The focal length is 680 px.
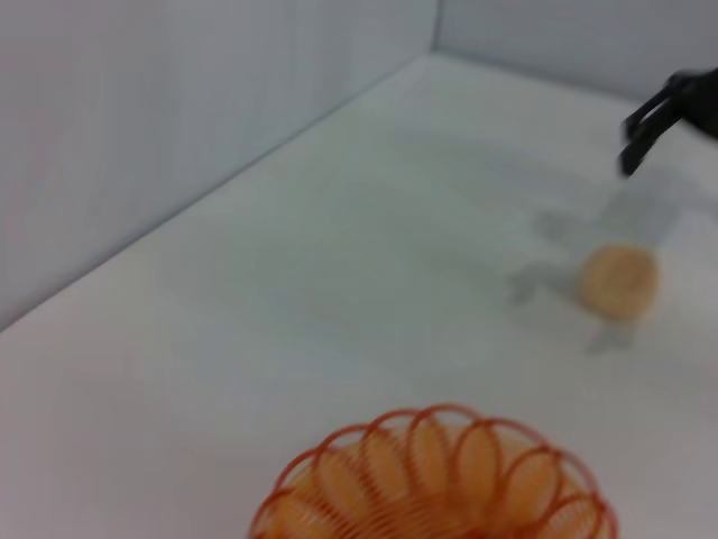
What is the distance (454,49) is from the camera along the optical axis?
38.48 inches

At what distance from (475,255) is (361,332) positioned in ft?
0.499

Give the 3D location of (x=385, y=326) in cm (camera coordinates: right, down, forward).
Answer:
(2.6, 4.1, 51.9)

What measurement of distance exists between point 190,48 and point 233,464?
1.060 ft

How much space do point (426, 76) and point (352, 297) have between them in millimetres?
492

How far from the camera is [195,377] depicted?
0.459 m

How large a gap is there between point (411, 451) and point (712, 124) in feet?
1.158

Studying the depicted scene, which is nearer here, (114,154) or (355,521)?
(355,521)

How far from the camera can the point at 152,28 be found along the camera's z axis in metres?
0.495

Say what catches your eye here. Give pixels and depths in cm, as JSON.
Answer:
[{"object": "pastry", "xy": [617, 282], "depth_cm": 53.6}, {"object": "basket", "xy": [438, 484], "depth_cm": 38.8}]

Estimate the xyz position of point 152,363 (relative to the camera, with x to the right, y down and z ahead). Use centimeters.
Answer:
(-13.6, 6.2, 46.7)

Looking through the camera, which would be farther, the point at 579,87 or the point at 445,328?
the point at 579,87

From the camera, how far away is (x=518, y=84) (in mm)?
939

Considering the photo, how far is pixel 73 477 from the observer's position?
391 mm

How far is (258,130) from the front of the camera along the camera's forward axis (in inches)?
26.66

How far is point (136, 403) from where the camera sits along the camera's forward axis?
438 mm

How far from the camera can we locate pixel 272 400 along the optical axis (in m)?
0.450

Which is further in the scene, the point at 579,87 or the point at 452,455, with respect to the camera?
the point at 579,87
